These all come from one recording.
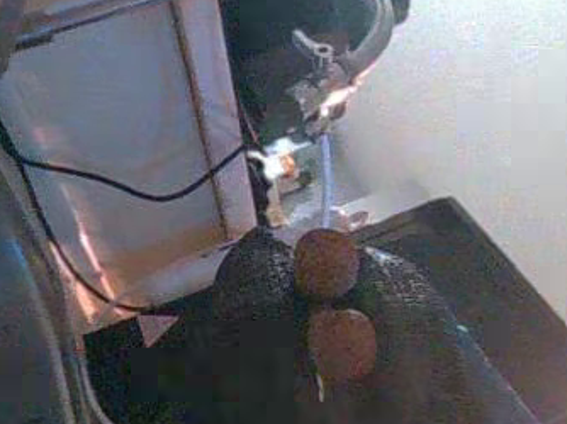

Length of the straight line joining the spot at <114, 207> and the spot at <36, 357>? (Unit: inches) 8.9 inches.
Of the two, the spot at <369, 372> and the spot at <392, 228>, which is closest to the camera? The spot at <369, 372>.
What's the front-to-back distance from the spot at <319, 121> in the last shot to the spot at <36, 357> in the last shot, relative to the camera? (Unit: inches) 4.9 inches.
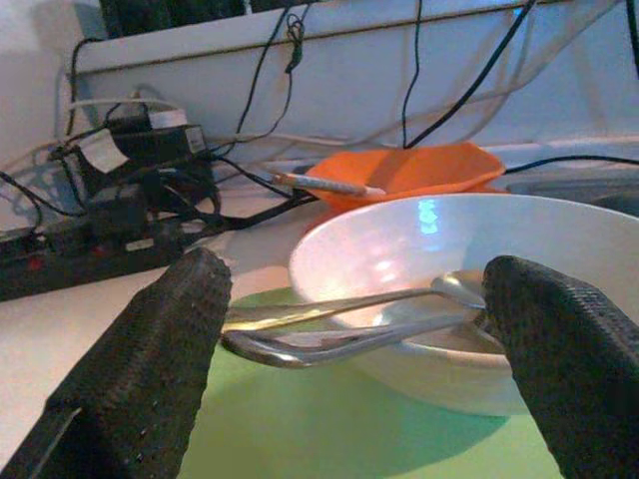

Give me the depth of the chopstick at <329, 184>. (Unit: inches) 10.8 inches.
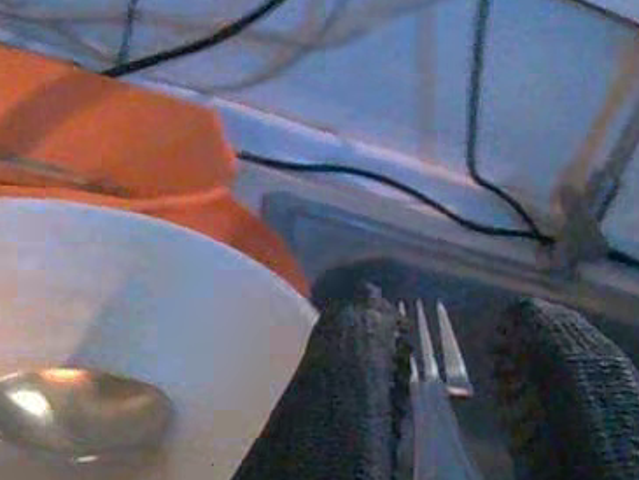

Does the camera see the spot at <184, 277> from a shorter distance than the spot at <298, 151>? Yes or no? Yes.
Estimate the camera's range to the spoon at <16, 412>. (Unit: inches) 8.5 inches.
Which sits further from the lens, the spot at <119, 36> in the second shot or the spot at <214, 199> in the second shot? The spot at <119, 36> in the second shot.
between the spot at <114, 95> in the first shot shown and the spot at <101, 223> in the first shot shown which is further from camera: The spot at <101, 223> in the first shot shown.
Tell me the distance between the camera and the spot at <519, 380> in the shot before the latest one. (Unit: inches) 3.2 inches.
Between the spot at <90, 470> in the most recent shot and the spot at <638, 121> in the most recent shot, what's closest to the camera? The spot at <90, 470> in the most recent shot.
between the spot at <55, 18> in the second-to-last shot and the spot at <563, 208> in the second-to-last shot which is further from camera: The spot at <55, 18> in the second-to-last shot.
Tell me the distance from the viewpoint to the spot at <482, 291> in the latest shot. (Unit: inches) 20.5 inches.
